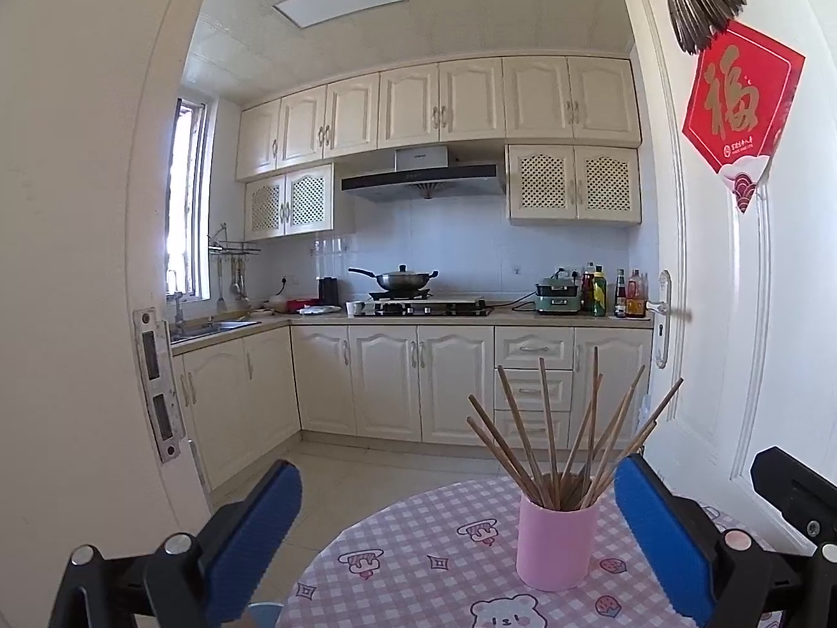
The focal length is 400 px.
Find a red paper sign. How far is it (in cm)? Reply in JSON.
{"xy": [751, 97], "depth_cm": 42.5}
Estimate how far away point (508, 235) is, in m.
2.36
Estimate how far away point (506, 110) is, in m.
1.86
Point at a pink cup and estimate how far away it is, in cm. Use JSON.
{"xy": [556, 541], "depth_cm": 33.3}
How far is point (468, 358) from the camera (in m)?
2.01
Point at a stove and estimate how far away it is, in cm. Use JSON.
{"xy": [474, 307], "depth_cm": 214.4}
